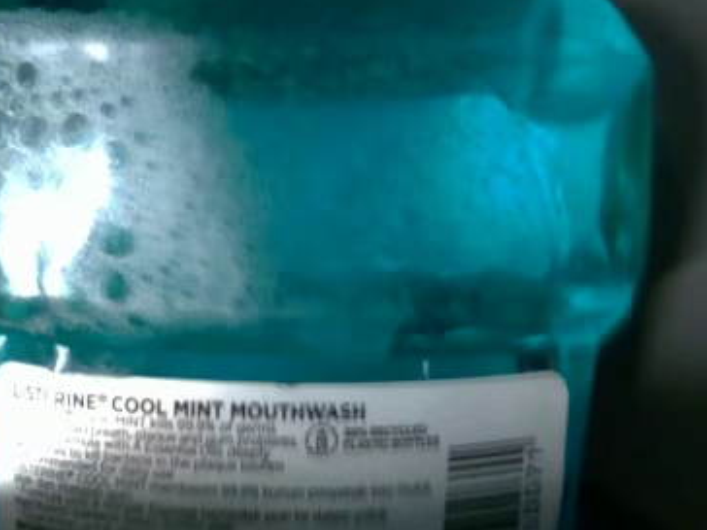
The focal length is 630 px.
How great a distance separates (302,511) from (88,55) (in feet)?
0.151

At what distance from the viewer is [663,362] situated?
9.3cm

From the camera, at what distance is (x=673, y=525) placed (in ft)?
0.321

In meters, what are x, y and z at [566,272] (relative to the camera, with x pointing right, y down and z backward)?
(0.020, 0.001, -0.063)

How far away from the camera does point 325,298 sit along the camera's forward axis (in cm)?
5.6

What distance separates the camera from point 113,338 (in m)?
0.055

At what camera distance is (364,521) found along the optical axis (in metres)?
0.058

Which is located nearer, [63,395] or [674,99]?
[63,395]

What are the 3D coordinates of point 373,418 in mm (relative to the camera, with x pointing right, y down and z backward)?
(2, 14, -58)

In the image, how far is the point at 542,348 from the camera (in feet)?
0.203

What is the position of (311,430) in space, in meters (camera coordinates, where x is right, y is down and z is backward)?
(-0.004, 0.015, -0.057)

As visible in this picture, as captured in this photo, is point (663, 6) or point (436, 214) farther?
point (663, 6)

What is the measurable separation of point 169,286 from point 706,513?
8.5cm

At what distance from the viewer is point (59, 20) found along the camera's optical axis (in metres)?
0.055

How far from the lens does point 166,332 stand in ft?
0.181

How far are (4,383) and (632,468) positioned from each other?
0.278 feet

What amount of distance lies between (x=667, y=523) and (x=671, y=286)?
3.5cm

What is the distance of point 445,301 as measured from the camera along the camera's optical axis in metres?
0.059

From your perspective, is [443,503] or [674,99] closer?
[443,503]

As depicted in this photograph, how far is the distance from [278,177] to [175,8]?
0.059 ft

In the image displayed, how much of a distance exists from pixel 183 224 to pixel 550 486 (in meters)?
0.044
